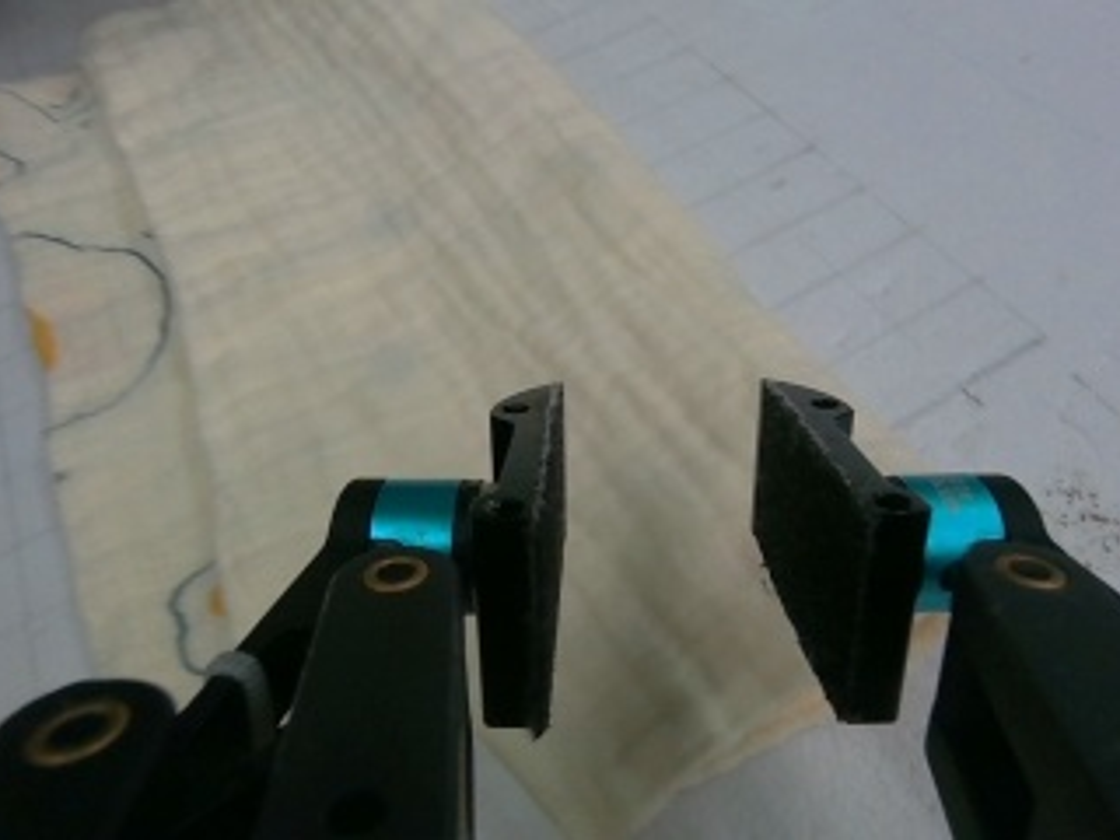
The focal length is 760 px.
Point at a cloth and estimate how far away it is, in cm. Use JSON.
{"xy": [418, 250], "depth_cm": 19.9}
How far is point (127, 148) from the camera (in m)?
0.238
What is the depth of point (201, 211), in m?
0.217
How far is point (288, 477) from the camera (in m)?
0.166
